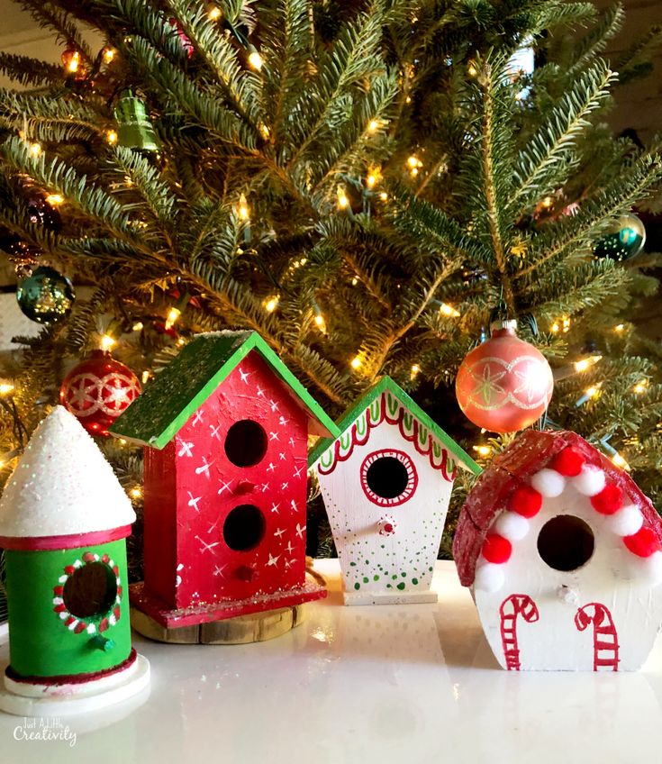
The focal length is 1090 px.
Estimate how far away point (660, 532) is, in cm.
63.5
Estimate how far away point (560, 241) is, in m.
0.75
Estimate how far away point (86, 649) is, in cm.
61.2
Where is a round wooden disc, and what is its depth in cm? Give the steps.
Pixel: (222, 628)
Endpoints: (138, 632), (302, 621)
Size in pixels = √((302 − 138)² + (632 − 621)²) = 164 px
Real size ≈ 10.4 cm
Distance from the camera = focal length × real size / size in pixels = 1090 × 10.4 / 164 = 69.1 cm
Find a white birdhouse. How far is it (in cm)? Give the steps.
Pixel: (388, 495)
Endpoints: (386, 602), (390, 378)
Size in pixels = √((390 − 386)² + (602 − 378)²) = 224 px
Real size ≈ 15.6 cm
Distance from the camera = focal length × real size / size in pixels = 1090 × 15.6 / 224 = 75.9 cm
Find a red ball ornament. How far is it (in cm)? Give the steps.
Pixel: (503, 382)
Endpoints: (497, 432), (512, 321)
Size in pixels = √((512 − 497)² + (432 − 321)²) = 112 px
Real size ≈ 7.2 cm
Distance from the camera = focal length × real size / size in pixels = 1090 × 7.2 / 112 = 70.1 cm
